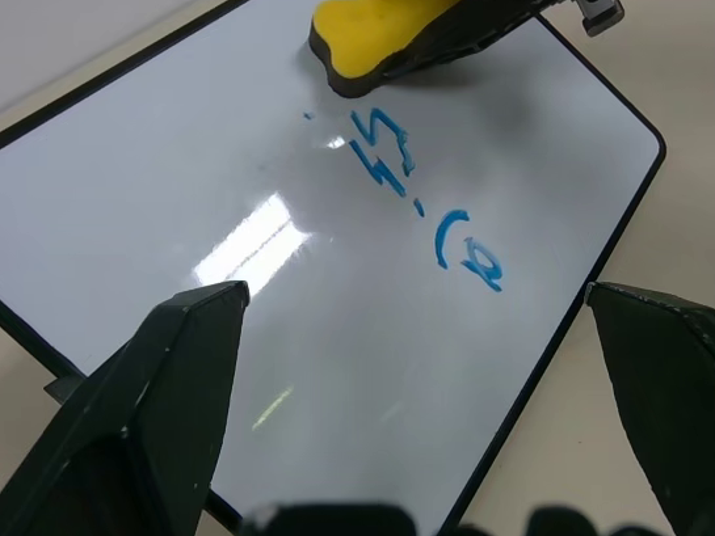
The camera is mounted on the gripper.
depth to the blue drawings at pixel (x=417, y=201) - 19.7 cm.
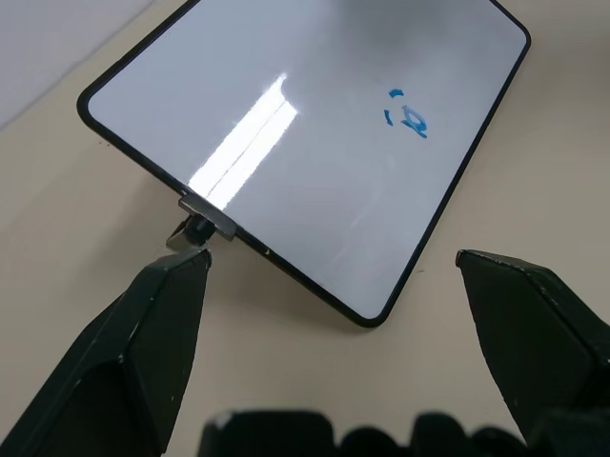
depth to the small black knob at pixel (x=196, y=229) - 17.7 cm.
